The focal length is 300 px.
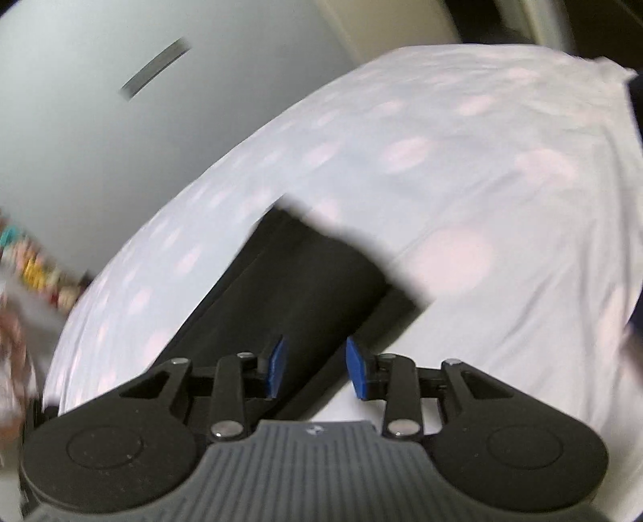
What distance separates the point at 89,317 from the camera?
2.165 feet

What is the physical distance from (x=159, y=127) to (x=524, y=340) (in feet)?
5.604

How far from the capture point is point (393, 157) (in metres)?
0.357

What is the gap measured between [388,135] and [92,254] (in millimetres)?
1926

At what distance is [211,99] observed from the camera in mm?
1308

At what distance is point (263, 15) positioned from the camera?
1.094 meters

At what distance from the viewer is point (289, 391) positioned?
18.5cm

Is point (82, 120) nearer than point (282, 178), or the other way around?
point (282, 178)

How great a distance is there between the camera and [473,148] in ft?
0.953

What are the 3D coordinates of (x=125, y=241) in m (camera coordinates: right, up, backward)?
(-1.192, 0.183, -1.561)

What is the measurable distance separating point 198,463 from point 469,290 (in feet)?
0.664

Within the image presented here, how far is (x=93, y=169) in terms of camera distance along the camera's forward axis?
1265 millimetres

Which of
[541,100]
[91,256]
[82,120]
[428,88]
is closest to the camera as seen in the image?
[541,100]

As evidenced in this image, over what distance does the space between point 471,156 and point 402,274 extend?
0.169 metres

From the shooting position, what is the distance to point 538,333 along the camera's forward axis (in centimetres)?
15.0

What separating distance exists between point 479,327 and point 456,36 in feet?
6.864

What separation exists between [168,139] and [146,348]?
1.385 meters

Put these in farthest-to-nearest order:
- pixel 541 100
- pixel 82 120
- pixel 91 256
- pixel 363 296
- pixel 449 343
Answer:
pixel 91 256 → pixel 82 120 → pixel 541 100 → pixel 363 296 → pixel 449 343

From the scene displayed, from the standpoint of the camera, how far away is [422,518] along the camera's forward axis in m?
0.034

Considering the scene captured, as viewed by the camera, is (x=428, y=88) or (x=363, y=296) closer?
(x=363, y=296)

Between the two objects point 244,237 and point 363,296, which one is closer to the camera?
point 363,296

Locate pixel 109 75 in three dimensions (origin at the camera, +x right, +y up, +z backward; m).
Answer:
(-1.107, 1.030, -1.030)

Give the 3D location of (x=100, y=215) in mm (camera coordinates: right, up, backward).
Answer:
(-1303, 333, -1416)
